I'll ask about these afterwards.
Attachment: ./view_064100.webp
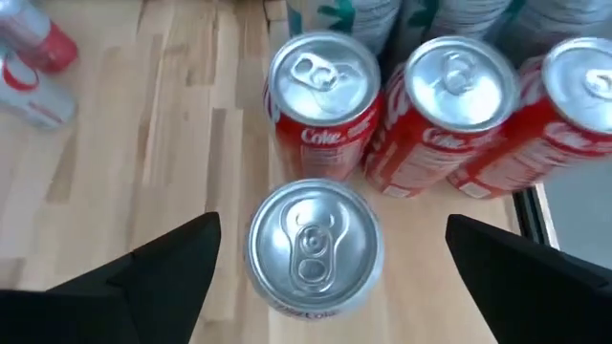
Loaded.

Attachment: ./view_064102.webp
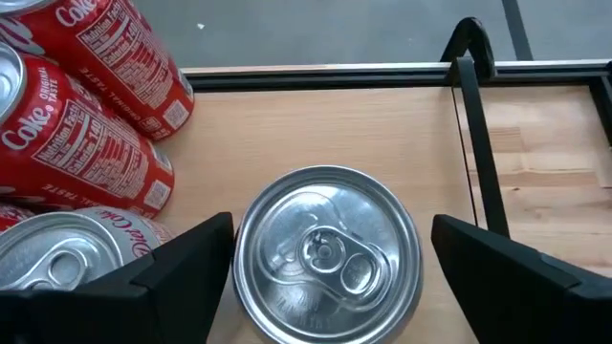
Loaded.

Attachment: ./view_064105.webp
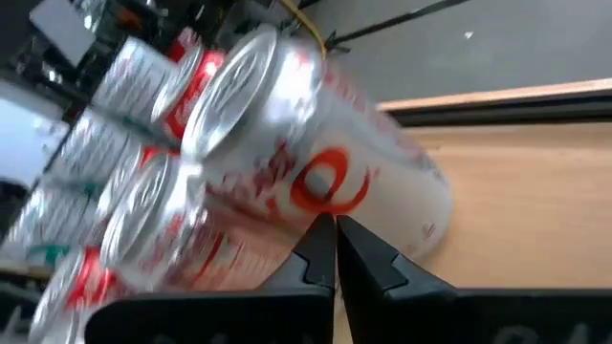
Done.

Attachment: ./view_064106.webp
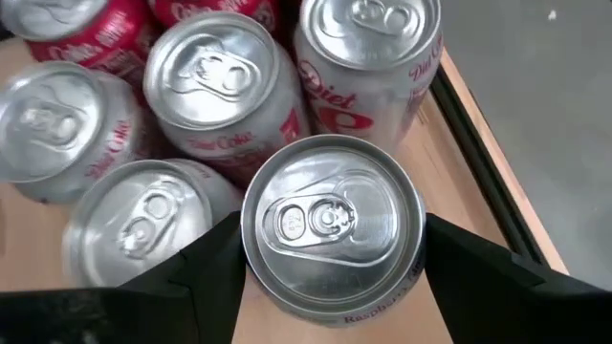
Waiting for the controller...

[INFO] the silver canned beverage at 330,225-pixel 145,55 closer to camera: The silver canned beverage at 330,225
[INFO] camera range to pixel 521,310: 6.0 centimetres
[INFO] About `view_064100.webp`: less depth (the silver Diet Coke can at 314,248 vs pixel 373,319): The silver Diet Coke can at 314,248
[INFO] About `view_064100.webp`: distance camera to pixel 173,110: 44.6 centimetres
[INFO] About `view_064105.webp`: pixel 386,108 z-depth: 41.2 centimetres
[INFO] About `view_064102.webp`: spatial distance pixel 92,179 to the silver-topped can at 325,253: 13.0 centimetres
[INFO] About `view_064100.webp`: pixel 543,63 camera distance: 15.2 centimetres
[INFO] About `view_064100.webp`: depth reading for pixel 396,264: 24.0 centimetres
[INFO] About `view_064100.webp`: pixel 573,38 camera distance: 15.4 centimetres
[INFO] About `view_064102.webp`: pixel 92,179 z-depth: 15.3 centimetres
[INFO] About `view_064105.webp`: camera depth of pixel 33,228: 18.8 centimetres
